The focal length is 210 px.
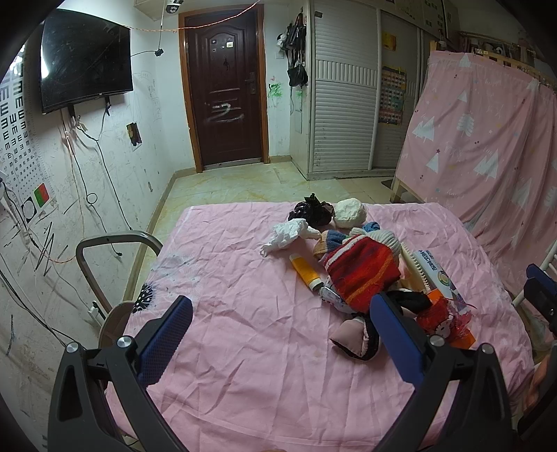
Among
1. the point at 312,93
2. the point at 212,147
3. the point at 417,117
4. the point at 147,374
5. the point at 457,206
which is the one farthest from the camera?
the point at 212,147

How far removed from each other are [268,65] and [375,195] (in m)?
1.79

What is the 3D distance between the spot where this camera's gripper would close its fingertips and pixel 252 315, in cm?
10.6

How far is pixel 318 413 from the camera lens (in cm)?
13.6

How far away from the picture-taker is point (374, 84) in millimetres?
1537

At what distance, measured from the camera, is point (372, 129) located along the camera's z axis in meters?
1.85

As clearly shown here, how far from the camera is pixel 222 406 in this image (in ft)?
0.46

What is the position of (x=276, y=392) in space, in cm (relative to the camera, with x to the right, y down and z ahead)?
(-0.3, 13.8, 15.5)

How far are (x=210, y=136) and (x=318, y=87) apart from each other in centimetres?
132.8

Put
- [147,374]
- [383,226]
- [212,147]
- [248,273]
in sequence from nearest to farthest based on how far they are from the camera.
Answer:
[147,374] → [248,273] → [383,226] → [212,147]

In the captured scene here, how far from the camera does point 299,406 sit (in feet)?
0.47

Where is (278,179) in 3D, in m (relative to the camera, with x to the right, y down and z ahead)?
(-0.016, -0.588, 2.144)

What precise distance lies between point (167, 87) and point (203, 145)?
86.4 centimetres

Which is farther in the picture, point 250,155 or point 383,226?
point 250,155

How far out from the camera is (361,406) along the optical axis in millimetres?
137

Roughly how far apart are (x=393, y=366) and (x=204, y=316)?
8.16 inches

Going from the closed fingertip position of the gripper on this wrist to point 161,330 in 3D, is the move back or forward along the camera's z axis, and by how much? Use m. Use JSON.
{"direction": "back", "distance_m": 0.054}

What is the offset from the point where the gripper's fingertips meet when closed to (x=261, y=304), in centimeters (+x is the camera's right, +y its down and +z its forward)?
(-2.0, 4.0, 10.0)

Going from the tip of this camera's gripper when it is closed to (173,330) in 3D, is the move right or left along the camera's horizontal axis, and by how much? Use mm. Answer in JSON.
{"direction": "left", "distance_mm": 50}

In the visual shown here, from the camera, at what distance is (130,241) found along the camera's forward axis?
36.4 cm

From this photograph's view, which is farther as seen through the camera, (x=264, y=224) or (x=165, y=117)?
(x=165, y=117)

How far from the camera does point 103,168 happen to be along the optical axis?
86.6 cm

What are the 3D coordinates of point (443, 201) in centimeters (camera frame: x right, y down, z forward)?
(117.6, -26.0, 119.5)

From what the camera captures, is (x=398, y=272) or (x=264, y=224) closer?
(x=398, y=272)

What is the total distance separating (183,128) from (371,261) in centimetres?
248.8

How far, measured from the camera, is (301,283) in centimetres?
25.5

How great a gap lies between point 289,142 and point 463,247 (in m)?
2.43
